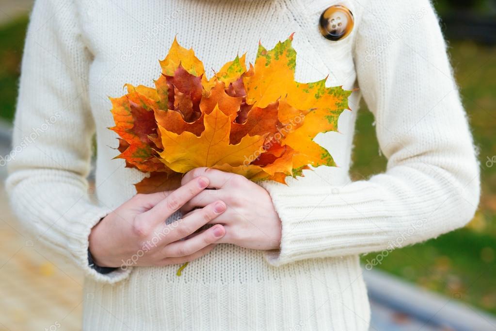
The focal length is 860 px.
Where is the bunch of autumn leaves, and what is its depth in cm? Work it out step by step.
Location: (225, 118)
Edges: (112, 128), (346, 107)
Size in the image = sqrt((346 - 112)^2 + (128 - 107)^2) = 235 px
Actual size ≈ 26.5 cm
Depth = focal length * actual size / size in the image = 860 * 26.5 / 235 = 97.0 cm
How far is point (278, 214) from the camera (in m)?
1.02
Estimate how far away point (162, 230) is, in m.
1.01
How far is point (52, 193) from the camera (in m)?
1.14
